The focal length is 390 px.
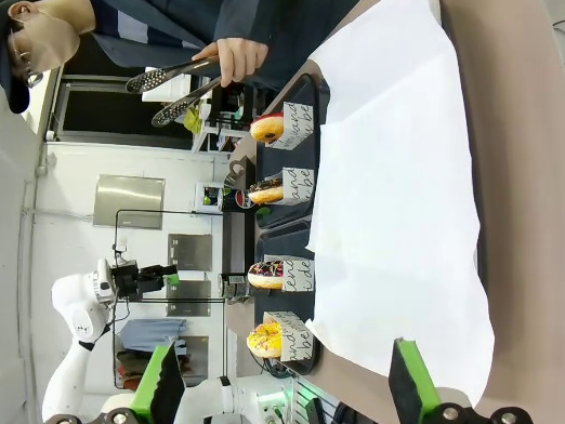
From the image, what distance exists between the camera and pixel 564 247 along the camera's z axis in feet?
0.754

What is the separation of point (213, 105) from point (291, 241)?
7.975 ft

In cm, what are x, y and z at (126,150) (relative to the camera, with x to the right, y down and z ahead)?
(-164.0, -66.6, 391.9)

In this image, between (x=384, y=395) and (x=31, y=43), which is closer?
(x=384, y=395)

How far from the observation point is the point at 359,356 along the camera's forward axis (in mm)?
433

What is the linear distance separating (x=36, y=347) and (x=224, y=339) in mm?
2061

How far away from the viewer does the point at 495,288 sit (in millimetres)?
287

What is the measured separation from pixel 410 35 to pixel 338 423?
2.372 ft

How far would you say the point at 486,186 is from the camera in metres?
0.305

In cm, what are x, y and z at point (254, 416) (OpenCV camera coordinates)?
(-7.4, 57.2, 100.0)

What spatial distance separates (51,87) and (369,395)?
419.7 centimetres

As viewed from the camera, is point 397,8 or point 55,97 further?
point 55,97

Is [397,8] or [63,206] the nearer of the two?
[397,8]

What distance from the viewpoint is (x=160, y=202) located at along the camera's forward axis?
4.004 metres

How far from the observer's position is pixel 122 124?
392.2cm

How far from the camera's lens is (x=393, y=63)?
38.9 centimetres

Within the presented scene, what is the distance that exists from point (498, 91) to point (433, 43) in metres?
0.073

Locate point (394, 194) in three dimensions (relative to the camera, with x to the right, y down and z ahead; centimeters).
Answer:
(11.5, -1.9, 39.6)

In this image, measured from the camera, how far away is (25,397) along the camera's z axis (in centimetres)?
306.1

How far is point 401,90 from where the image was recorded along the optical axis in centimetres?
38.8

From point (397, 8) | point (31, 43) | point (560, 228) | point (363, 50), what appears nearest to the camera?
point (560, 228)

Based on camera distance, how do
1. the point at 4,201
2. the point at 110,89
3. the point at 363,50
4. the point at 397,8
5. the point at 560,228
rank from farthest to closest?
the point at 110,89 → the point at 4,201 → the point at 363,50 → the point at 397,8 → the point at 560,228

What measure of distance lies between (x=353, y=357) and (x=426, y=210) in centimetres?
20.5
